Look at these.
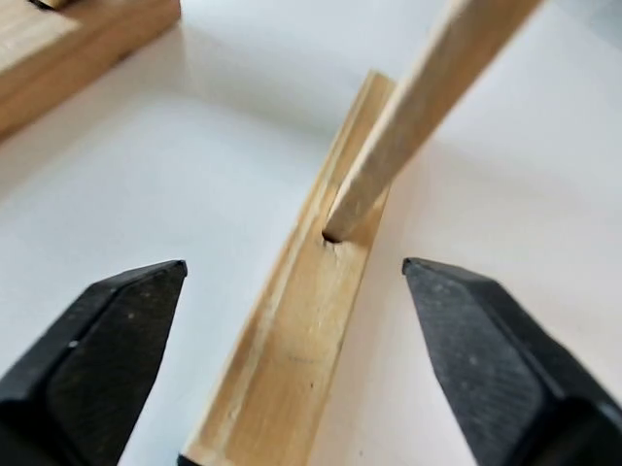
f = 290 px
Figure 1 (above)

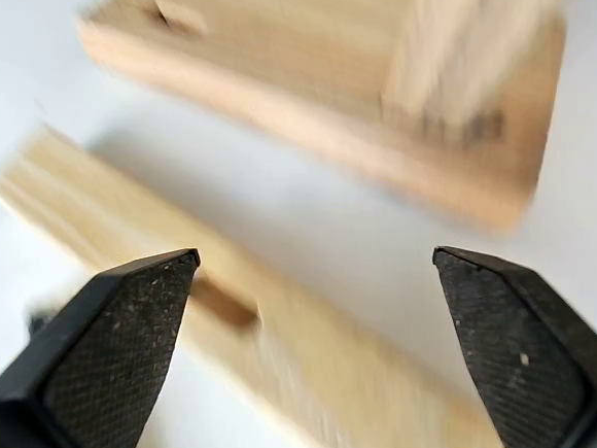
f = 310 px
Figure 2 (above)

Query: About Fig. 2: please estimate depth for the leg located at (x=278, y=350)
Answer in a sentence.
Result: The distance between the camera and the leg located at (x=278, y=350) comes out to 10.7cm.
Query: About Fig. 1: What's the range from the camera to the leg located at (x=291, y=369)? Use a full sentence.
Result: Seen from the camera, the leg located at (x=291, y=369) lies at a depth of 9.3cm.
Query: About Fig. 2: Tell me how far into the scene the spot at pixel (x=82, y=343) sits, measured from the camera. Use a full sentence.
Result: Looking through the camera, the spot at pixel (x=82, y=343) is about 5.5cm away.
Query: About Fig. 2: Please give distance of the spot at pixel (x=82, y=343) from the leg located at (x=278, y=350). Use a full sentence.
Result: Taking depth into account, the spot at pixel (x=82, y=343) and the leg located at (x=278, y=350) are 6.5cm apart.
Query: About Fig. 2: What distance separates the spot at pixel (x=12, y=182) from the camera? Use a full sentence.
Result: Measured from the camera, the spot at pixel (x=12, y=182) is 15.1cm away.
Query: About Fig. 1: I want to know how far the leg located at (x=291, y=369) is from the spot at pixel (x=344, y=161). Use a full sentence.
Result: distance from the leg located at (x=291, y=369) to the spot at pixel (x=344, y=161) is roughly 8.7cm
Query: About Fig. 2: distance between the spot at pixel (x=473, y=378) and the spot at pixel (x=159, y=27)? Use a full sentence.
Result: The segment joining the spot at pixel (x=473, y=378) and the spot at pixel (x=159, y=27) has a length of 23.6cm.
